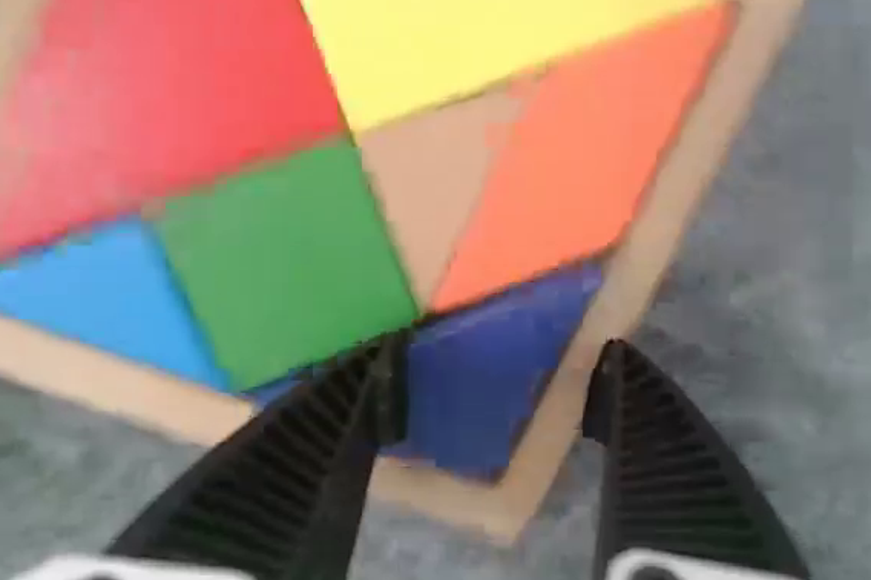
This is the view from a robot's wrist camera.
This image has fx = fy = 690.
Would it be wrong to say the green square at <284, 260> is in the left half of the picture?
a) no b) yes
a)

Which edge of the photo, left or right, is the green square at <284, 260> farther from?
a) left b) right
b)

